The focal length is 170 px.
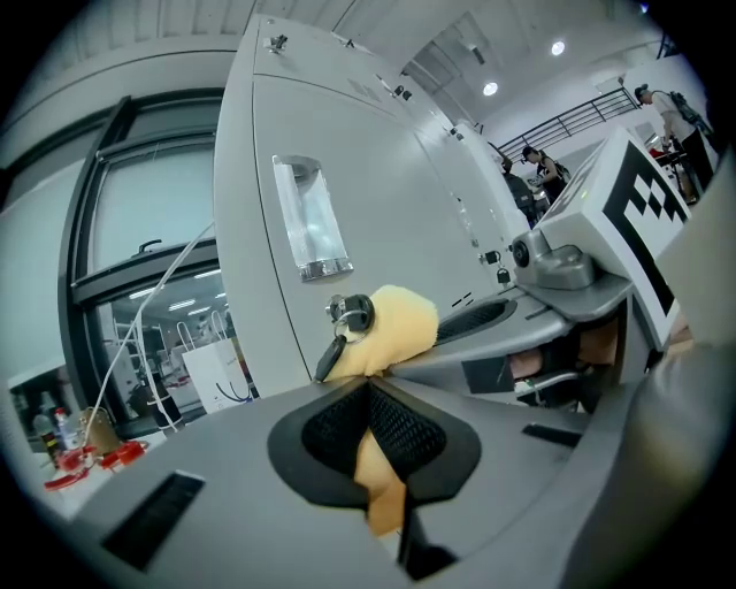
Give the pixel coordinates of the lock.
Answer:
[335, 308]

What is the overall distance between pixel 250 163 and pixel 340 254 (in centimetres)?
10.3

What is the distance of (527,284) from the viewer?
9.0 cm

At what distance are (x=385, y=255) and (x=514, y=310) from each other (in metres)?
0.116

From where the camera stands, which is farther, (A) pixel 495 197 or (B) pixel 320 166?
(A) pixel 495 197

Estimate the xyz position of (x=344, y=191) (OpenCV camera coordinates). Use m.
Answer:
(-0.020, -0.093, 0.148)

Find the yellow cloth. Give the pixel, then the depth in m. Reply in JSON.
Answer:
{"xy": [386, 329], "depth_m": 0.089}

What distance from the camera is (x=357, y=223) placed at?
0.152 m

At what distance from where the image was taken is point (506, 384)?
0.188ft

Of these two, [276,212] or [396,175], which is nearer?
[276,212]

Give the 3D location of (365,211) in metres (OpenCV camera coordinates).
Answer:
(-0.001, -0.077, 0.157)

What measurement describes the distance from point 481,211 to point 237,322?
0.530 metres

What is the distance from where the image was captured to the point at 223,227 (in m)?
0.090

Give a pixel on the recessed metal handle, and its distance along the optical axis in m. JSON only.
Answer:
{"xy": [308, 217], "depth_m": 0.126}

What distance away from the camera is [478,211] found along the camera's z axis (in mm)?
370

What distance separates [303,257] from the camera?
12.0cm

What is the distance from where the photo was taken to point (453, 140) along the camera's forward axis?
0.464 m

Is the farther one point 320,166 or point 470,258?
point 470,258

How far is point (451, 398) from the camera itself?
6.9 cm

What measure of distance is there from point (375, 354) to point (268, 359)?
6.9 cm
